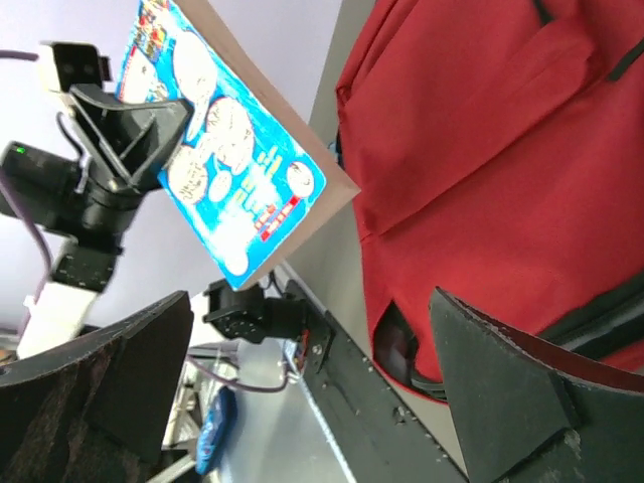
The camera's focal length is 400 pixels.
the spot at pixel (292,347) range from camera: 659 mm
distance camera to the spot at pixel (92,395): 81 mm
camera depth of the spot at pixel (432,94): 356 mm
